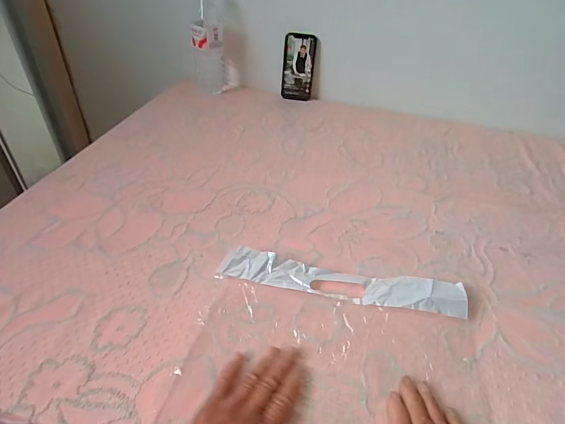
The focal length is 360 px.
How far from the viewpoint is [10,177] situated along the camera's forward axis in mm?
1124

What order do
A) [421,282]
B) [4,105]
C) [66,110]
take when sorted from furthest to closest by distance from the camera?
[4,105] > [66,110] > [421,282]

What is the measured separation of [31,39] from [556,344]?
1.38 meters

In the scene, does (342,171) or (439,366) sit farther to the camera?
(342,171)

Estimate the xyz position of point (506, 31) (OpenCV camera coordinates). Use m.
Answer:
(0.546, -0.441, 0.874)

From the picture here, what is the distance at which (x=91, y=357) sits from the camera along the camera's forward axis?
0.37 meters

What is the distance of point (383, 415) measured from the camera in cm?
34.4

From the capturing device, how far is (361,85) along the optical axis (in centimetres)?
103.4

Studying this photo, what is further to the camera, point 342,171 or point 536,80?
point 536,80

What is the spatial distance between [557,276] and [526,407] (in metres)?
0.22

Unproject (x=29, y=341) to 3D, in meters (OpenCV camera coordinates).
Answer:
(-0.261, 0.134, 0.382)

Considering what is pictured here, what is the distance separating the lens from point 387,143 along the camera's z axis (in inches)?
29.54

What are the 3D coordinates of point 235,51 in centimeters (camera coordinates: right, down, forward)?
(-11.4, -38.8, 88.3)

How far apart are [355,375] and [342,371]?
0.52 inches

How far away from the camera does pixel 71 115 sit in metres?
1.11

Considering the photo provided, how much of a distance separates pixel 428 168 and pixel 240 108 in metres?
0.43

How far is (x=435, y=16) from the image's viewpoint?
92.9cm

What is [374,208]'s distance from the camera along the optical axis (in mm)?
584

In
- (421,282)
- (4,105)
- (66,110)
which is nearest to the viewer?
(421,282)

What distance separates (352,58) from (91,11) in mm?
706

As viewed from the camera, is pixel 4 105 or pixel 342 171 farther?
pixel 4 105

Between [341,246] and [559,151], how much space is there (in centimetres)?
59.6

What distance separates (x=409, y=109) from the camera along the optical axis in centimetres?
104.0
